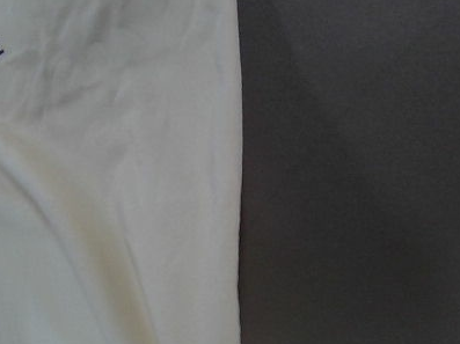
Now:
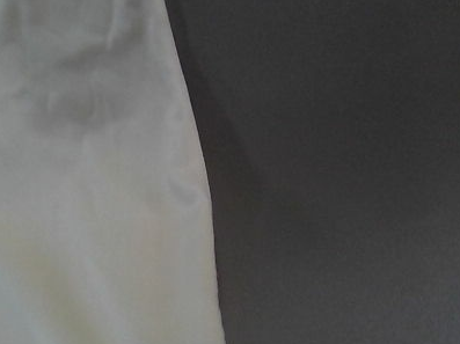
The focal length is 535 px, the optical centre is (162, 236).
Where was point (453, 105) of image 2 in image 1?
out of view
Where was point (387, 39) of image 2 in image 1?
out of view
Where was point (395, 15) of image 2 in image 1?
out of view
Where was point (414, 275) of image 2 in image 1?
out of view
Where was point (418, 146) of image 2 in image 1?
out of view
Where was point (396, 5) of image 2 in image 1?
out of view
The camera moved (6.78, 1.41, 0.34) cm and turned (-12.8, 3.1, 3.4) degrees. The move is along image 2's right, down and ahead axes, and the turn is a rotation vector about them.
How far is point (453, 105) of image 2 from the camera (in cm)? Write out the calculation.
Same point in image 1: out of view, so can't triangulate
Estimated depth ≈ 20.3 cm
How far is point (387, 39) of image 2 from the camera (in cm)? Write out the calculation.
Same point in image 1: out of view, so can't triangulate
Estimated depth ≈ 20.2 cm
